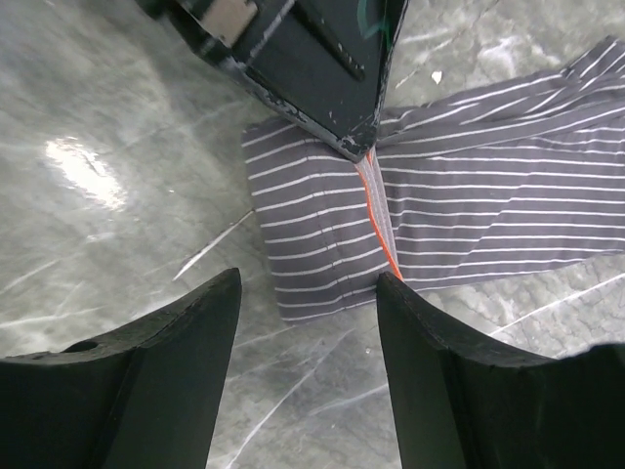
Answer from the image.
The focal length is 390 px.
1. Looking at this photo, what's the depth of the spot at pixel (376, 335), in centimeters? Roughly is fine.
19 cm.
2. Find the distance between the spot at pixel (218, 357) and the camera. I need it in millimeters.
118 mm.
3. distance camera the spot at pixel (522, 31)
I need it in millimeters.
183 mm.
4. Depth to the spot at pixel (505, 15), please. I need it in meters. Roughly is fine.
0.18 m.
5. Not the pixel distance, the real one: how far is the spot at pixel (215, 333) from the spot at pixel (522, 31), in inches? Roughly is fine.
8 in.
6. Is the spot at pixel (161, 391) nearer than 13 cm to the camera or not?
Yes.
